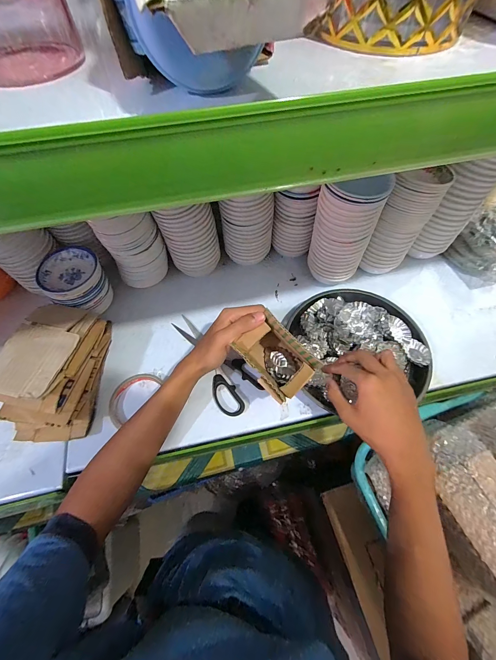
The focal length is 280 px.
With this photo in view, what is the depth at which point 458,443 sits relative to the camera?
1.108ft

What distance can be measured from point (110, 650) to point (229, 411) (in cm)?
25.6

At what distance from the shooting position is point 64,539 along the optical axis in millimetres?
299

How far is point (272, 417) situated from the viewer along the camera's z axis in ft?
1.365

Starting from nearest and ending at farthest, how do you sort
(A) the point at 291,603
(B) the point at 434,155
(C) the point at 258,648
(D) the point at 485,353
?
(B) the point at 434,155, (C) the point at 258,648, (A) the point at 291,603, (D) the point at 485,353

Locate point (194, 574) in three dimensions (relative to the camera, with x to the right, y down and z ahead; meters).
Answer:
(-0.078, 0.356, 0.409)

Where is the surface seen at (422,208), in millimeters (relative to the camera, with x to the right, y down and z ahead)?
(263, -182, 416)

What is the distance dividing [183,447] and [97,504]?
0.117 metres

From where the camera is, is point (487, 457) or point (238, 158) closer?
point (238, 158)

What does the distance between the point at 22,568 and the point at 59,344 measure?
0.764ft

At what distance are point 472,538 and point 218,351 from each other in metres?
0.350

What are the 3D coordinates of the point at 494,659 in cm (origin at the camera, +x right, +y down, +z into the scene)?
(28.2, 37.6, 32.5)

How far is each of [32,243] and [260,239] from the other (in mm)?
363

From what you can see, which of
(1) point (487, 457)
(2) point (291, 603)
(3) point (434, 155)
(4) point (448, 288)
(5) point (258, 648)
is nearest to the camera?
(3) point (434, 155)

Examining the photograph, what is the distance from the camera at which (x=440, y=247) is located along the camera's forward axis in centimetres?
51.5

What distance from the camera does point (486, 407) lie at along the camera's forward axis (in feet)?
1.518

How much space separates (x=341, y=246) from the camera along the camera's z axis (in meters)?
0.423

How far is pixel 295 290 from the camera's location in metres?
0.522

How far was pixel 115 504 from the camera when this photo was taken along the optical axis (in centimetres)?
32.9

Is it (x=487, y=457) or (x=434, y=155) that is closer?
(x=434, y=155)

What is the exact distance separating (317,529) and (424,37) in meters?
0.915

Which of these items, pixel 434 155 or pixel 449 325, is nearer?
pixel 434 155

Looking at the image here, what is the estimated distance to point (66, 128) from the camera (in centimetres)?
11.8
